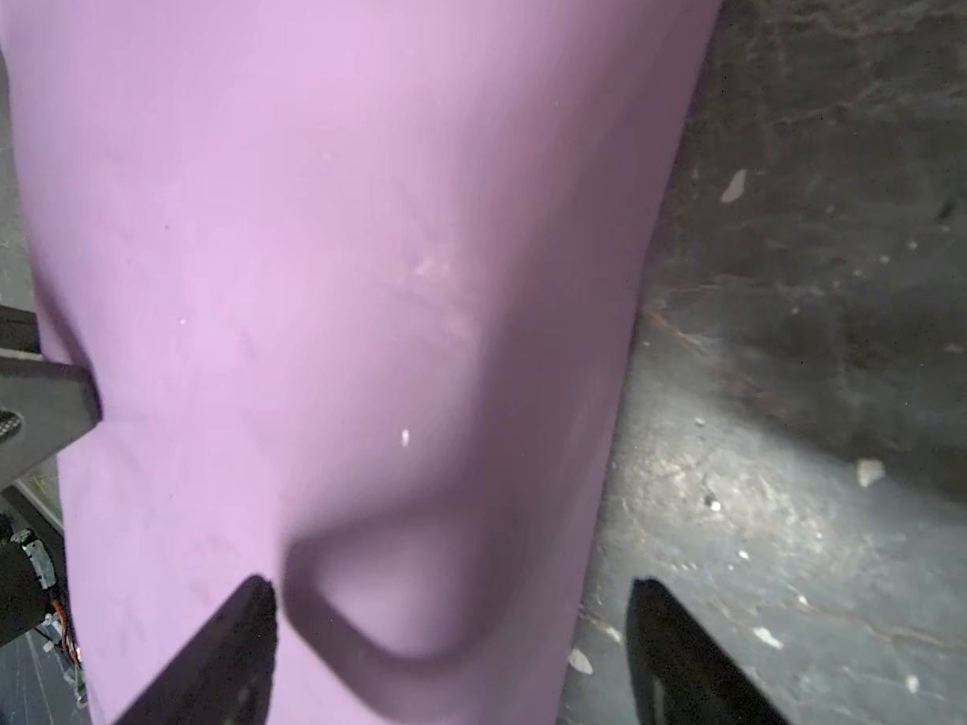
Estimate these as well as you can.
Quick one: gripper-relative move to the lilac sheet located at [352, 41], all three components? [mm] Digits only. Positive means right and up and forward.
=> (-11, +84, +8)
